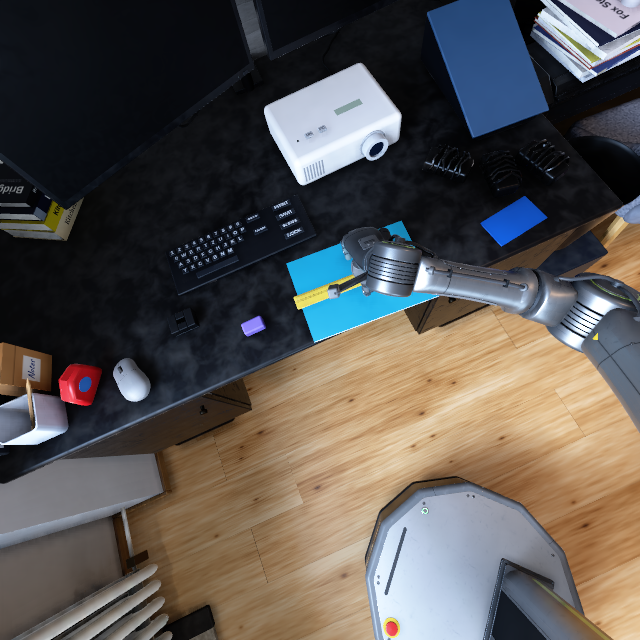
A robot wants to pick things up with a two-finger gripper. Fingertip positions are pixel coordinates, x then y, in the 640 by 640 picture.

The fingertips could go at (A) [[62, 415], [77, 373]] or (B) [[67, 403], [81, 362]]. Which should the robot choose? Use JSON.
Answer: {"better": "B", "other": "finger_hits_object"}

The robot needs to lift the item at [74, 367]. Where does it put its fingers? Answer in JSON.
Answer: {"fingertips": [[70, 404], [80, 362]]}

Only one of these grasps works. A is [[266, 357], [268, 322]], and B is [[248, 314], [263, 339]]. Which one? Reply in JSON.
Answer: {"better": "B", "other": "slips"}

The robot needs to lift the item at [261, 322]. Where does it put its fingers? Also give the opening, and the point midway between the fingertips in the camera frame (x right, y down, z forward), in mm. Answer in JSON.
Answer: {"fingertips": [[250, 317], [258, 336]], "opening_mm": 52, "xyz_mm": [-150, 16, 821]}

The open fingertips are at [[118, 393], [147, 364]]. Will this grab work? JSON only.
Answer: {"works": true}

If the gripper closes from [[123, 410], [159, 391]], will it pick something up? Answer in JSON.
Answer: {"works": false, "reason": "slips"}

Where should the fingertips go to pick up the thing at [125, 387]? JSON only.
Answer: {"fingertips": [[127, 401], [142, 362]]}

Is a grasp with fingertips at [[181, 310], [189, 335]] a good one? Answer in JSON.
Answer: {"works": true}

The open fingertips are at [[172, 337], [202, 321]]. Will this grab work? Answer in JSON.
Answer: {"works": true}

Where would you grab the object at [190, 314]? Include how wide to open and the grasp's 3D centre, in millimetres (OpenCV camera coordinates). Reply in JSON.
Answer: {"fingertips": [[180, 309], [187, 338]], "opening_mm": 80, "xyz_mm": [-322, 9, 844]}

